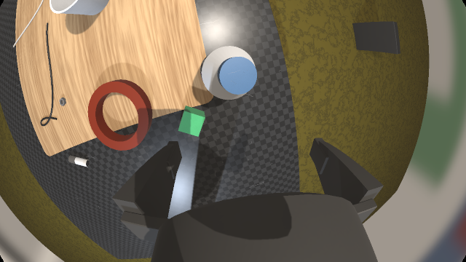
is the gripper right of the battery
Answer yes or no.
yes

Do you know how far the fingertips are from the block in metres? Number only.
0.125

How far away along the pointing direction is the bottle from the gripper fingertips in metres? Number only.
0.033

Is the bottle located at the right of the gripper, in this picture? Answer yes or no.
no

How far does the nut sit from the gripper fingertips in metres? Number only.
0.326

